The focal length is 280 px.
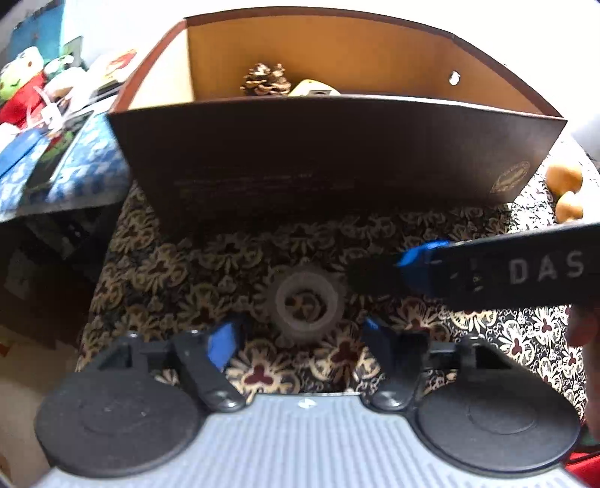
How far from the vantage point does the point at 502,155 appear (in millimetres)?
148

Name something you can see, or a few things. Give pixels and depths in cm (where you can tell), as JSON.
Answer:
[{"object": "brown box", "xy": [338, 158], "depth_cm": 13.1}, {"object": "flower-patterned cloth", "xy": [158, 270], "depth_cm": 16.6}, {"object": "clear tape roll", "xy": [306, 300]}]

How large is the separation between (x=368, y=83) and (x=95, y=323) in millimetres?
364

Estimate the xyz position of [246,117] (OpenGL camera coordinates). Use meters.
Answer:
(-0.024, 0.052, -0.098)

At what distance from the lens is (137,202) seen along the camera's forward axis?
20.0 centimetres

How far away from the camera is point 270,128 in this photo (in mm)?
106

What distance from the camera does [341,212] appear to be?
187 millimetres

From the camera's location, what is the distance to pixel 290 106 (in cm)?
9.6

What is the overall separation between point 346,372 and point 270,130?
130 mm

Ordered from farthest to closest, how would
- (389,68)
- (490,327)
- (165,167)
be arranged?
(389,68)
(490,327)
(165,167)

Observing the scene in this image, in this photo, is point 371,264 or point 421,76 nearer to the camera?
point 371,264

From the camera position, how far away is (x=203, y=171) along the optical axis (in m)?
0.125

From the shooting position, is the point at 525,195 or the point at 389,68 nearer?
the point at 525,195

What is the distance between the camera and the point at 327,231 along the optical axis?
0.624 ft

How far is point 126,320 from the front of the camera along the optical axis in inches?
5.85

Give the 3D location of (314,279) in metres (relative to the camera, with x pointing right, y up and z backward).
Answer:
(0.003, -0.017, -0.162)

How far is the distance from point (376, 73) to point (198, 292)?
0.303 metres

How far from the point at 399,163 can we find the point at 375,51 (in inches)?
8.32
